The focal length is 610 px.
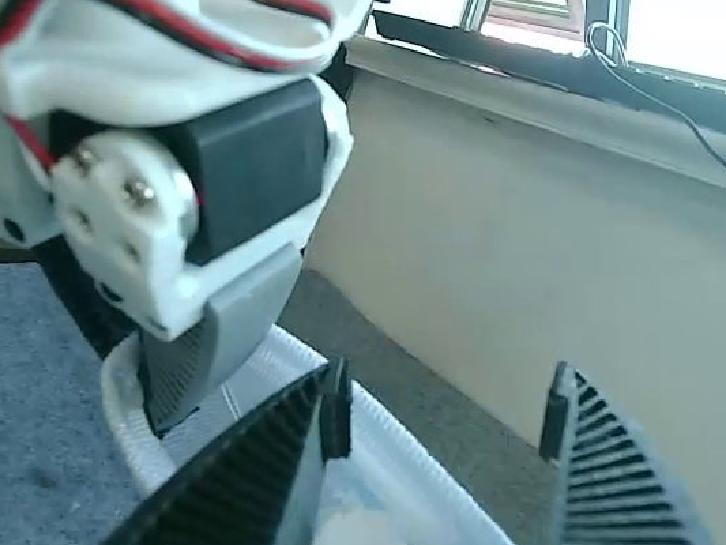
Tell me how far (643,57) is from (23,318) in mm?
767

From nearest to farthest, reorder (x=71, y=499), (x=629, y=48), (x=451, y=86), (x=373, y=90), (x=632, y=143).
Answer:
(x=71, y=499) → (x=632, y=143) → (x=451, y=86) → (x=373, y=90) → (x=629, y=48)

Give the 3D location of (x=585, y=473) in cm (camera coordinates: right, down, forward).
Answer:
(3.4, 3.0, 9.2)

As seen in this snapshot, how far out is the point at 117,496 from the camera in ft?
1.127

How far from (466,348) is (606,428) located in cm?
45.0

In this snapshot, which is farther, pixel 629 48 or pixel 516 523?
pixel 629 48

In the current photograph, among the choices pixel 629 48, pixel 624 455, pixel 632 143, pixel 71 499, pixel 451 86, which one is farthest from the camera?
pixel 629 48

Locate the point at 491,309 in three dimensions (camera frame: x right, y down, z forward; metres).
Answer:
(0.110, 0.032, 0.522)

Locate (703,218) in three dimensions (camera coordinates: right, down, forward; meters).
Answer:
(0.217, -0.034, 0.380)

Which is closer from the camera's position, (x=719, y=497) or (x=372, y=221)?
(x=719, y=497)

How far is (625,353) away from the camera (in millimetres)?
431

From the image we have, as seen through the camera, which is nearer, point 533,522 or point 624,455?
point 624,455

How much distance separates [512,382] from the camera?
1.672ft

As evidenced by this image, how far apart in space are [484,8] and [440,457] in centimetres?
56.5

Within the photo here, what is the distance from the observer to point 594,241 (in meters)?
0.442

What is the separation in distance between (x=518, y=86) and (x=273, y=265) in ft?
1.194

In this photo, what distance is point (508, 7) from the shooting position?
1069 millimetres

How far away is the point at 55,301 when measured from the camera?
20.64 inches

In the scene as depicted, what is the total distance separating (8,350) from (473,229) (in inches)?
14.29

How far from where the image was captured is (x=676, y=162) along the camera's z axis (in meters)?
0.363

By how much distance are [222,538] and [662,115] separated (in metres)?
0.369

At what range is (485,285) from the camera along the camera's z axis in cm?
52.4

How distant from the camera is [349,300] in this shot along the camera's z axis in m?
0.672
